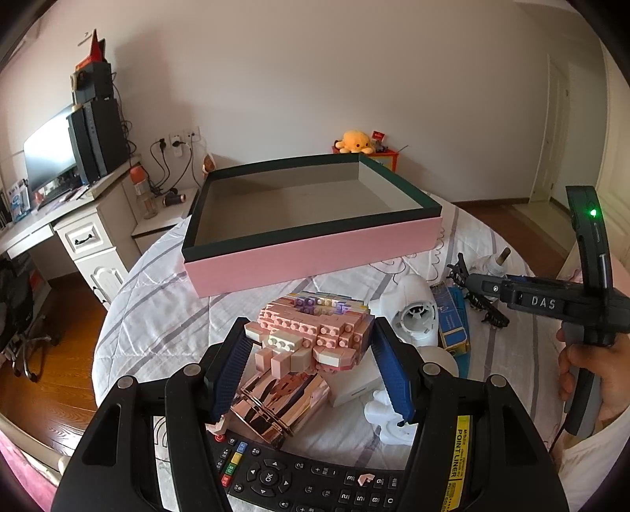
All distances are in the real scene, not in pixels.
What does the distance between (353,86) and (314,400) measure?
1433 mm

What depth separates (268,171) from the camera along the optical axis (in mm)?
391

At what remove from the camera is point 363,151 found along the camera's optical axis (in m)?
1.135

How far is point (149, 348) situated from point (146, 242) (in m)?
0.985

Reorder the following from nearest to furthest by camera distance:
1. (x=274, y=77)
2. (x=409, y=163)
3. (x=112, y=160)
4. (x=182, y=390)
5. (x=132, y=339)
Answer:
(x=182, y=390), (x=132, y=339), (x=112, y=160), (x=274, y=77), (x=409, y=163)

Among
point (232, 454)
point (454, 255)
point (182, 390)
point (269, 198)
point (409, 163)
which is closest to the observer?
point (182, 390)

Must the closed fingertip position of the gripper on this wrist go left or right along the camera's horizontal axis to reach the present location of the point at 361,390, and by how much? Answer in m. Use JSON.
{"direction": "right", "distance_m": 0.035}

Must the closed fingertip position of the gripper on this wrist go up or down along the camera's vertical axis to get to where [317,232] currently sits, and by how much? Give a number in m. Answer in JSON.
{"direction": "up", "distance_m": 0.059}

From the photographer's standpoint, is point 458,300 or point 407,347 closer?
point 407,347

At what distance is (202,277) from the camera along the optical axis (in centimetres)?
21.3

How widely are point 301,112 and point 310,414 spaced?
1.323 metres

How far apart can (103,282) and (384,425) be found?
47.65 inches

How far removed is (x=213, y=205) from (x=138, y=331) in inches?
8.59

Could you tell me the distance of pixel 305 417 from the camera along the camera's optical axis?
118 mm

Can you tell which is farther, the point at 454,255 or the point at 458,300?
the point at 454,255

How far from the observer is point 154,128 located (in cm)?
93.9

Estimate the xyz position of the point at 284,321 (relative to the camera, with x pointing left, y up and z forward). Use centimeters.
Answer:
(1.0, -2.5, 9.5)

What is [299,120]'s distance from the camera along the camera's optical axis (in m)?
1.143

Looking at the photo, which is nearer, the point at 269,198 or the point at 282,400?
the point at 282,400

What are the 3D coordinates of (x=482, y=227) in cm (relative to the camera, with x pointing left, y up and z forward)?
(-27.3, 4.9, 30.6)

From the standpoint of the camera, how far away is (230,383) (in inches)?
3.09

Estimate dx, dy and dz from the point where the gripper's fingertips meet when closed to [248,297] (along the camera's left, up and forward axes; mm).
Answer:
(57, -2, 95)

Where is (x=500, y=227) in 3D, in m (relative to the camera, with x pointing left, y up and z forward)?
(-1.678, 0.273, 1.625)

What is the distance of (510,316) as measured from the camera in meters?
0.179

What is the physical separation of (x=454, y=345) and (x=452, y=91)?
6.016ft

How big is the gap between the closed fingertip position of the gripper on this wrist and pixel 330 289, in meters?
0.103

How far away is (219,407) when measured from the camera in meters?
0.064
